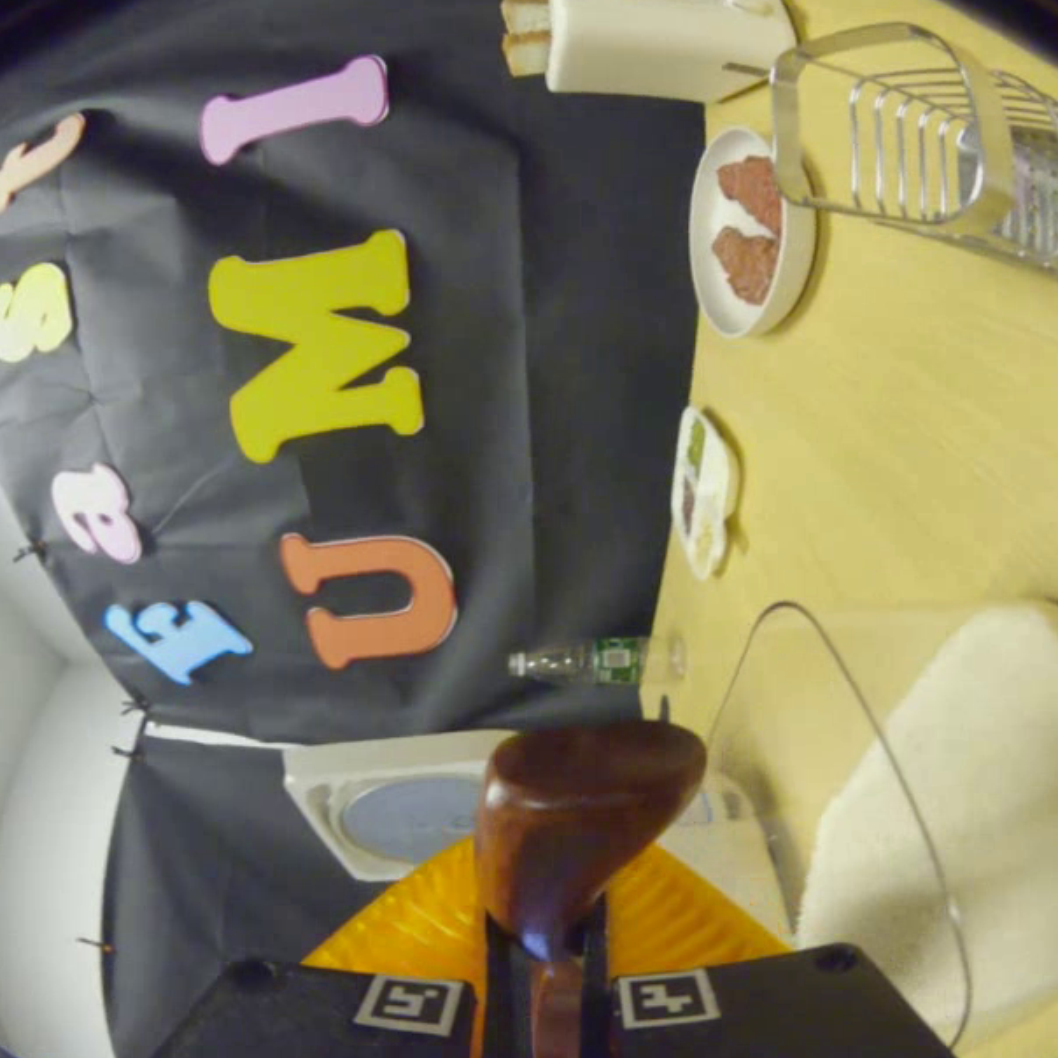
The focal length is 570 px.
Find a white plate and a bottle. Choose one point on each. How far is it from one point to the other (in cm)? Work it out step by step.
White plate: pixel (715, 212), depth ~ 37.1 cm
Bottle: pixel (606, 659), depth ~ 66.8 cm
Difference in the image plane ~ 47.7 cm
Depth difference = 66.8 - 37.1 = 29.7 cm
Distance = sqrt(difference in the image plane**2 + depth difference**2) = sqrt(47.7**2 + 29.7**2) = 56.2 cm
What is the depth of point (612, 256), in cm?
61.0
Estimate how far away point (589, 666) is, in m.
0.673
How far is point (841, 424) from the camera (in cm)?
29.5
